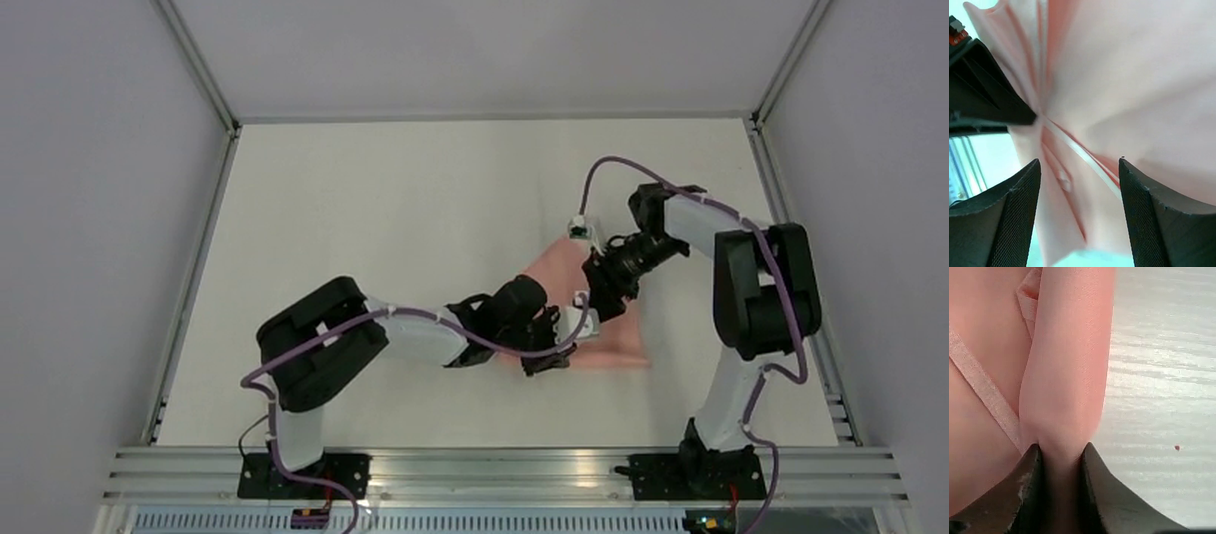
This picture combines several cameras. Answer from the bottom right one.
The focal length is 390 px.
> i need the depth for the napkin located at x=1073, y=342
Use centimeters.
14.7cm
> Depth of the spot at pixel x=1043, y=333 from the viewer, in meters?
0.151m
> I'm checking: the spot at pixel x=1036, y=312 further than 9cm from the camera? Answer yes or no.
yes
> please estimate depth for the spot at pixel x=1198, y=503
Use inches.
6.4in
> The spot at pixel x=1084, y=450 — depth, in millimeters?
141mm
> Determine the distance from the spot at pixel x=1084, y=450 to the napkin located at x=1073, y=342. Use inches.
1.6in
